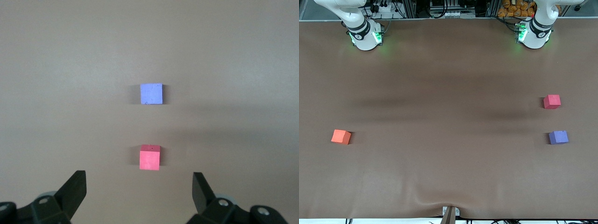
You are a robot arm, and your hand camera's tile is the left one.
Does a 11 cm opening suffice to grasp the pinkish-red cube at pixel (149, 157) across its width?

yes

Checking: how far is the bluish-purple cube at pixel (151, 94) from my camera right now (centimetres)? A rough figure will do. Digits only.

52

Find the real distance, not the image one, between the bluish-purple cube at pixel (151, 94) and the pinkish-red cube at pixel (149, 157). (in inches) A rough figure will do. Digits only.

8

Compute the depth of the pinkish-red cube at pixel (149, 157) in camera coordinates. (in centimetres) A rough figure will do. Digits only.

55

